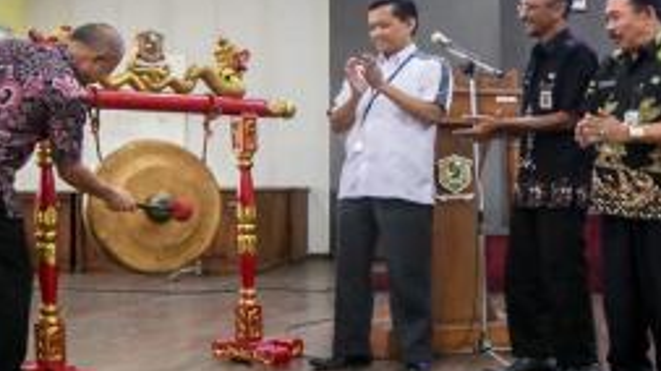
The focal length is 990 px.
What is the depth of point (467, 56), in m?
3.422
